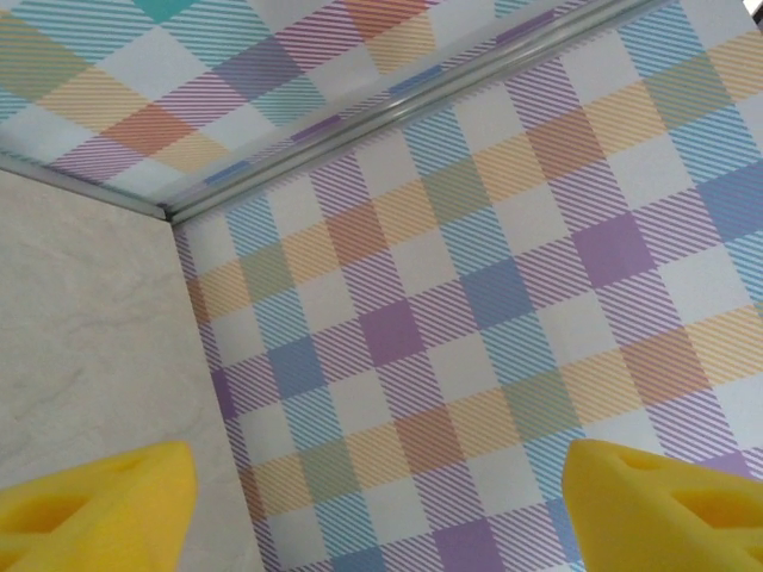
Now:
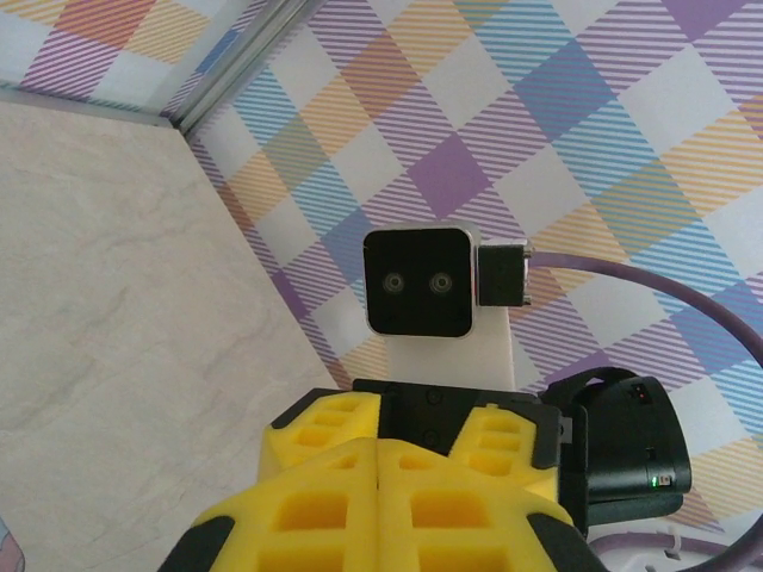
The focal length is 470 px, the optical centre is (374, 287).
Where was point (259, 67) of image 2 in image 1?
[258, 193]
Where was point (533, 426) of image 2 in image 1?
moved
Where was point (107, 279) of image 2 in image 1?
[67, 358]
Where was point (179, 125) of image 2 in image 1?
[171, 218]
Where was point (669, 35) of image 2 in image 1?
[579, 278]
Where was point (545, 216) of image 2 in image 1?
[462, 388]
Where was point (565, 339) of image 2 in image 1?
[457, 500]
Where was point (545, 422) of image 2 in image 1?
moved
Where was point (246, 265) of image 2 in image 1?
[193, 361]
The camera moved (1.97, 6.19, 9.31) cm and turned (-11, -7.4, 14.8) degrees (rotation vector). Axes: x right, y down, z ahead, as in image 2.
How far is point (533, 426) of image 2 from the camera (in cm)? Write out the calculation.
Same point in image 1: it moved, so can't triangulate
Depth by eye ~ 13.6 cm
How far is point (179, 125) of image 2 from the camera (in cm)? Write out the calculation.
Same point in image 1: (171, 218)
Lens distortion: small
Without the rotation = (171, 218) rotated by (11, 7.4, -14.8) degrees = (211, 176)
Parallax in y = 176 - 125 = 51 px
Pixels from centre = 176 - 287 = -111 px
Depth = (focal length * move down - pixels from centre * move ahead) / parallax = (470 * 6.19 - (-111) * 9.31) / 51 = (2909.3 - (-1033.41)) / 51 = 3942.71 / 51 = 77.3 cm
